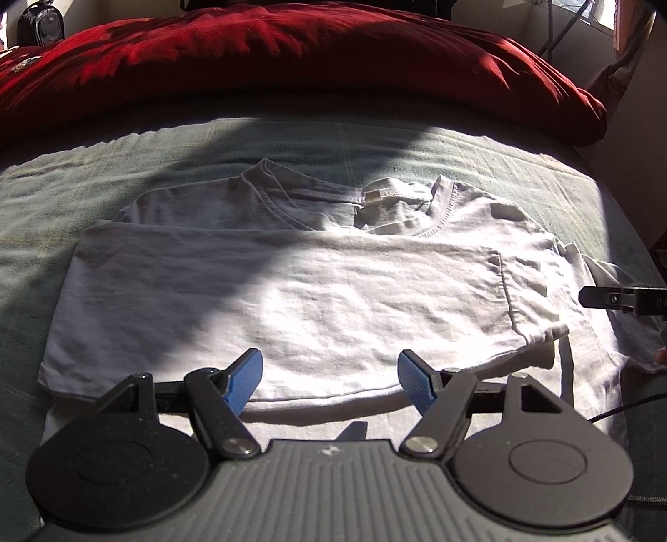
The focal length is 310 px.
### The surface at [323, 324] — depth?
19.0 centimeters.

### How far is it from the surface at [208, 96] over to the surface at [432, 150]?
33.0 centimeters.

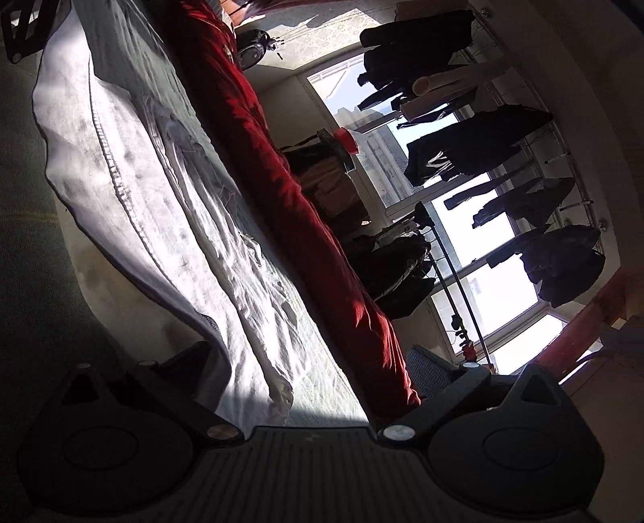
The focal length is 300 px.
### The surface at [508, 181] — depth?
204.0 centimeters.

### How far is it from the surface at [508, 181] over to the surface at [456, 106]?
76.5 centimeters.

